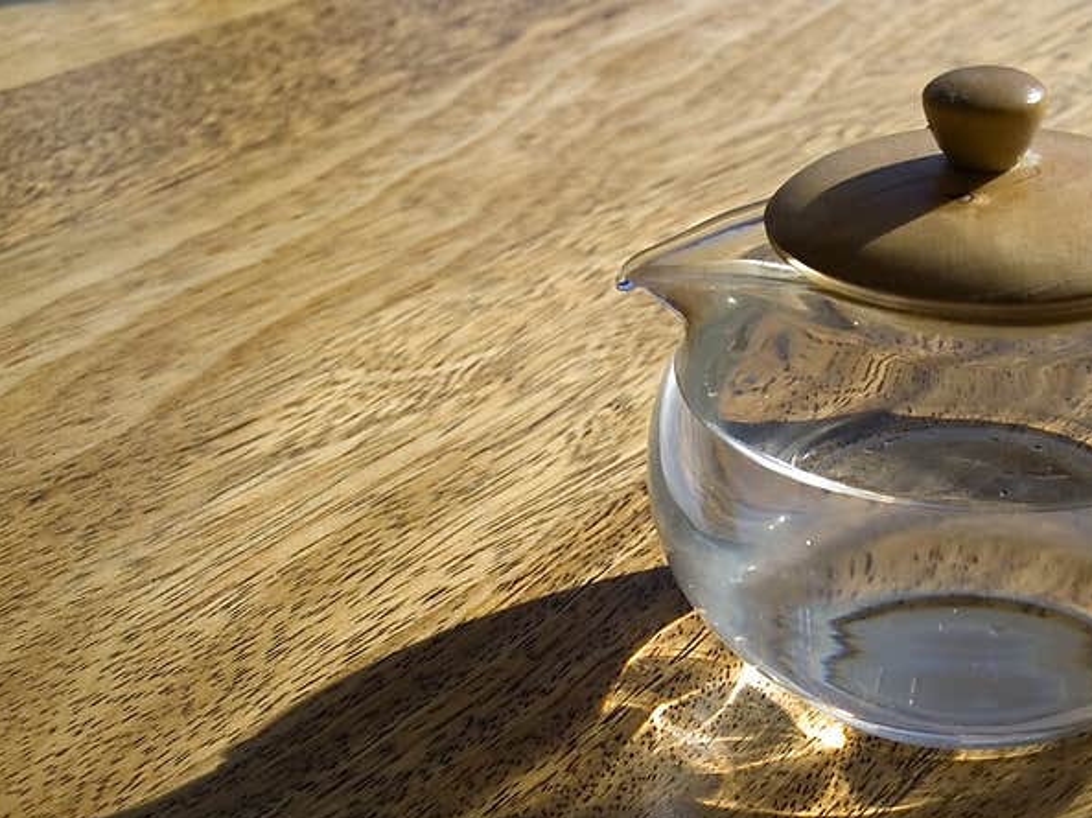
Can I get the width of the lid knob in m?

I'd estimate 0.021 m.

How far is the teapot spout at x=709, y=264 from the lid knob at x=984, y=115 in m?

Looks like 0.065 m.

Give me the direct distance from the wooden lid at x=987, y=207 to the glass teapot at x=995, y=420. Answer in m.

My estimate is 0.067 m.

